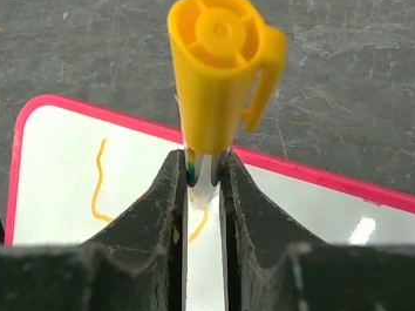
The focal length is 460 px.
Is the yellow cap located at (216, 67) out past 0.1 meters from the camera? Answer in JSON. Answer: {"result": false}
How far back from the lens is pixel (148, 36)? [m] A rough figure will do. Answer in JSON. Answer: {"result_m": 0.49}
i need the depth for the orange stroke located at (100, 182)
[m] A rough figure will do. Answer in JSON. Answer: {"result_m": 0.24}
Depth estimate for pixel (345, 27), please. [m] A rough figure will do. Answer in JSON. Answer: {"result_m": 0.42}
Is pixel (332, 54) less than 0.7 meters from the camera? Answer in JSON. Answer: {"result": true}
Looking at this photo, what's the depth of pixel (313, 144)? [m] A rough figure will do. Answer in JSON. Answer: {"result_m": 0.39}
